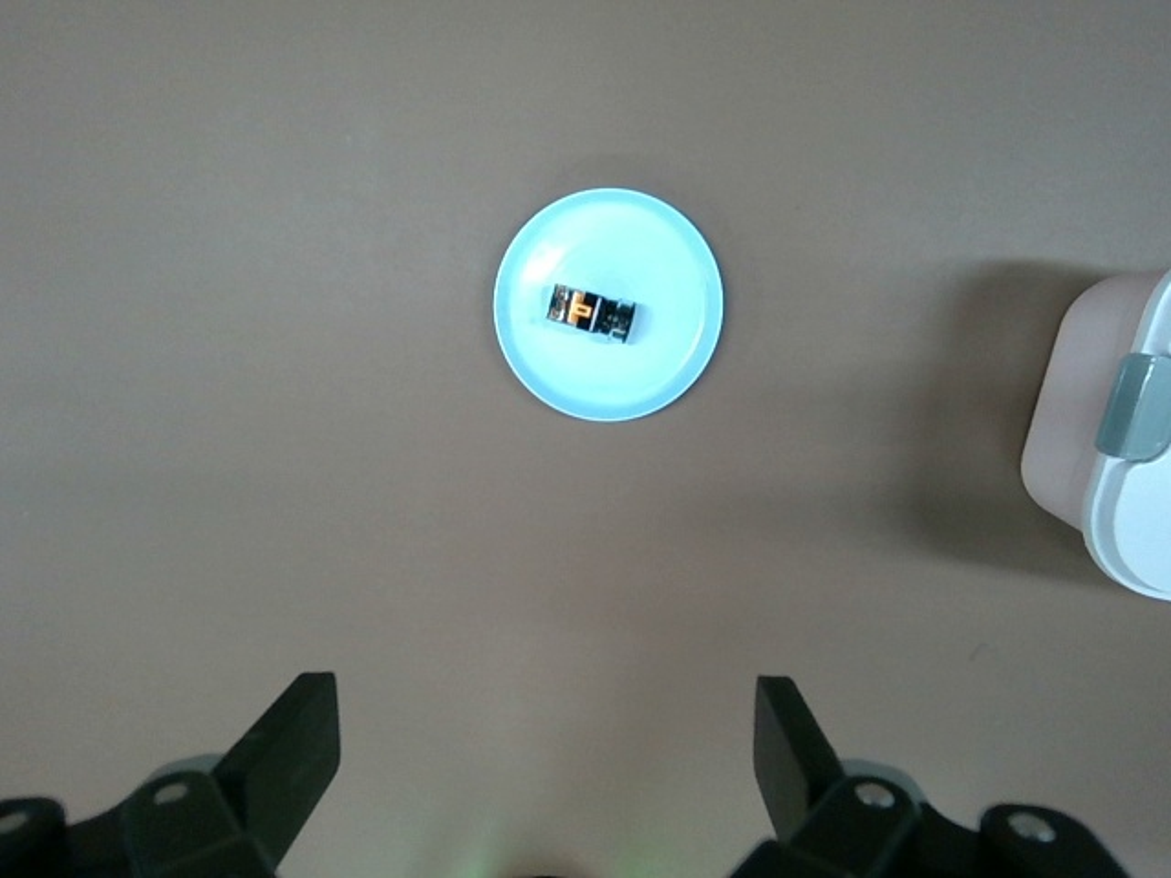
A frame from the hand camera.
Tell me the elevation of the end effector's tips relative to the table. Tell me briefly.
I'd estimate 45.2 cm.
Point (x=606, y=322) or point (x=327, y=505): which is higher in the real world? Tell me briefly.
Point (x=606, y=322) is higher.
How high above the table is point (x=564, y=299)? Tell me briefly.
It's 3.4 cm up.
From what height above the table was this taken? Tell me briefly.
It's 60.1 cm up.
